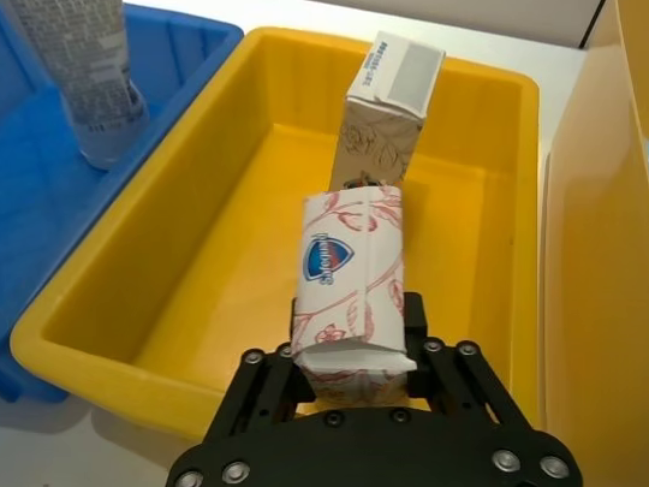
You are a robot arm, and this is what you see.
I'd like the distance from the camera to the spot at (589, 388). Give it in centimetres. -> Around 16.7 centimetres.
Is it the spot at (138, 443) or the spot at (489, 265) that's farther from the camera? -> The spot at (489, 265).
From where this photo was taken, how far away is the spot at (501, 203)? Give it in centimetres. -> Around 25.8 centimetres.
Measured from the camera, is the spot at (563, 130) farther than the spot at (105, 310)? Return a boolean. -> True
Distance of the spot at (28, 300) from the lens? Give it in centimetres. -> Around 17.0 centimetres.
